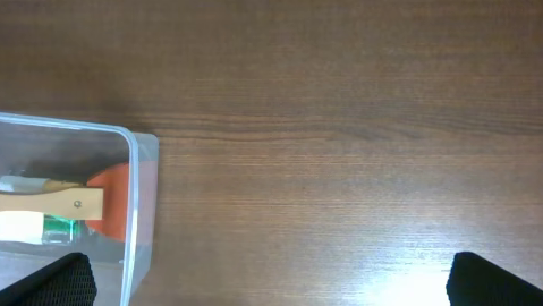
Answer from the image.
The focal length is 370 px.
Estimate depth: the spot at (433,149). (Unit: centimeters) 41.4
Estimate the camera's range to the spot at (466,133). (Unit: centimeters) 41.1
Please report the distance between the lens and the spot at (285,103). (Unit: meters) 0.411
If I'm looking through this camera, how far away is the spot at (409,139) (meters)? 0.413
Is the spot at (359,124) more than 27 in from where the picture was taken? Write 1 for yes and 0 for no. 0
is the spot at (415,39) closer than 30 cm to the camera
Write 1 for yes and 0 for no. 0
